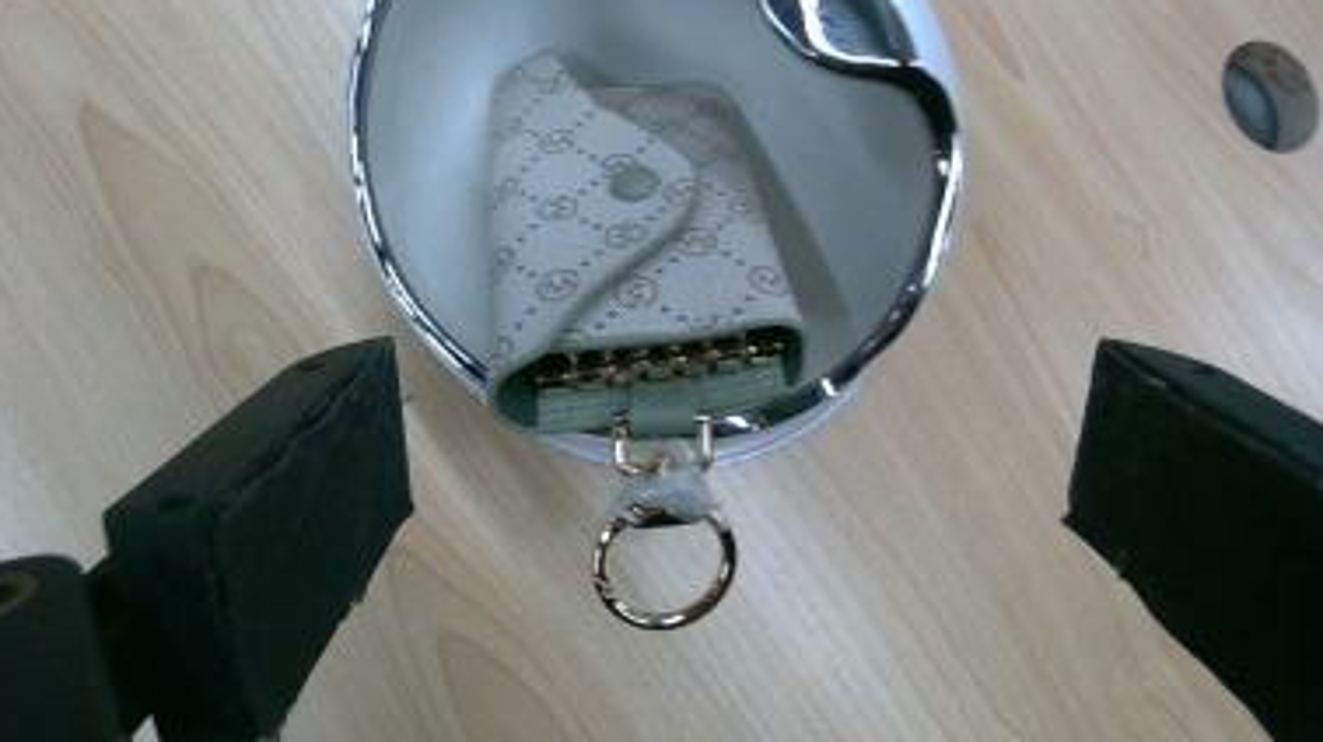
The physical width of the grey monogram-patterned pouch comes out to 6 centimetres.
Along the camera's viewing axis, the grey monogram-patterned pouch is 15 centimetres out.
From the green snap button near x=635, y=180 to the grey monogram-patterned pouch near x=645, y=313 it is 3 centimetres.
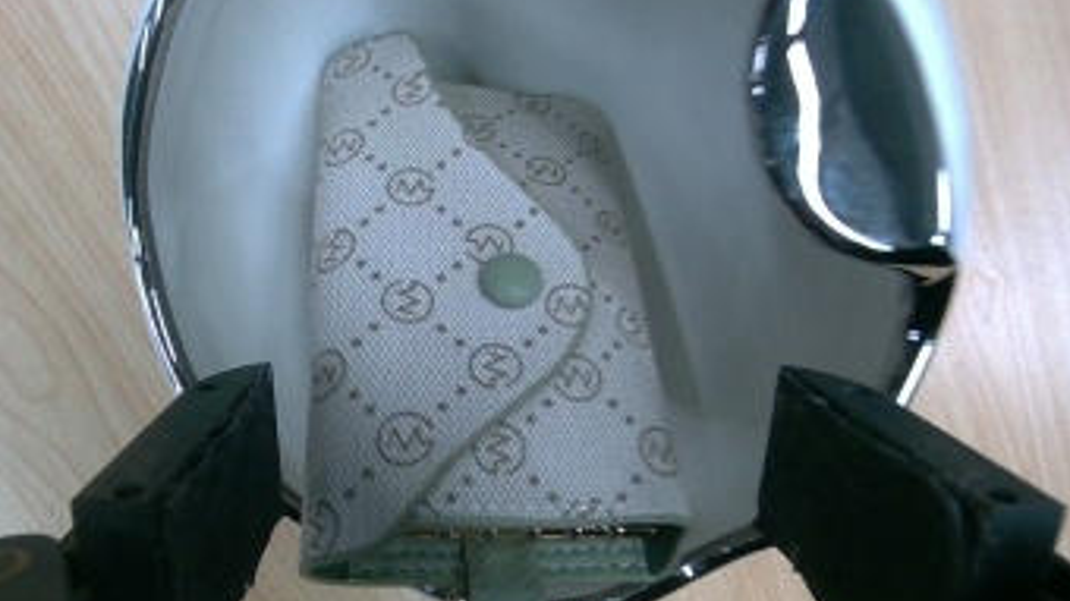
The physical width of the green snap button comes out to 1 centimetre.
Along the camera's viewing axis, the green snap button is 12 centimetres out.
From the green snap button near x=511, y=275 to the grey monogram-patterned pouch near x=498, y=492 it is 4 centimetres.
